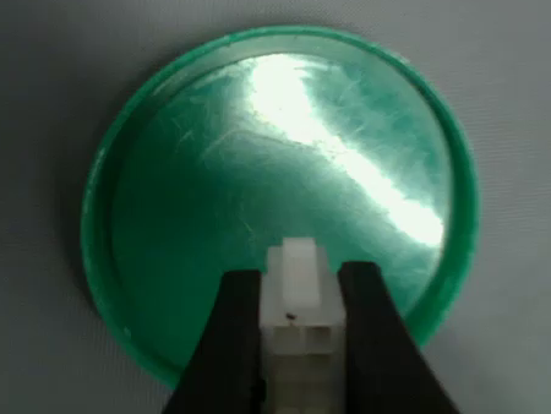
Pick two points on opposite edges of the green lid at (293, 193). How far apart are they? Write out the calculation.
True span ~ 8.5 cm
Edges: (81, 229), (472, 164)
Span in pixels = sqrt((472 - 81)**2 + (229 - 164)**2) = 396 px
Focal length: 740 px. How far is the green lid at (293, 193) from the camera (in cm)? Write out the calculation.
Distance from the camera = focal length * true span / span in pixels = 740 * 8.5 / 396 = 15.9 cm
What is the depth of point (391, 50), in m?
0.161
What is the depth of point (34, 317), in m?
0.163
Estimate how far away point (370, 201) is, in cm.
16.4
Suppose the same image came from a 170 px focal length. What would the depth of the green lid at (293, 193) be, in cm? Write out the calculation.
Distance from the camera = focal length * true span / span in pixels = 170 * 8.5 / 396 = 3.6 cm
